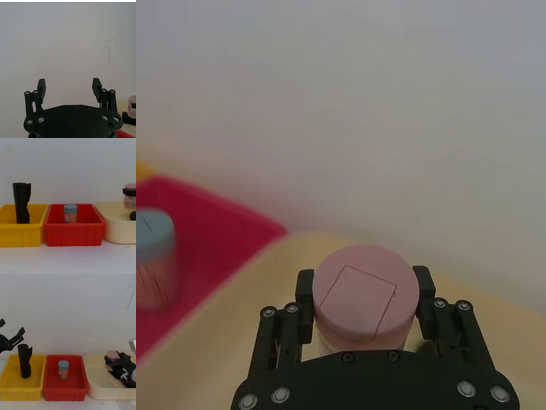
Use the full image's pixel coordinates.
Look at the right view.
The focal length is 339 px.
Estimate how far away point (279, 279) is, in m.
0.317
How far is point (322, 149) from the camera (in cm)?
35.5
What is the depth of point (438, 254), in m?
0.353
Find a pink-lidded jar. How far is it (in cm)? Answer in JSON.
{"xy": [361, 295], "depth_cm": 14.8}
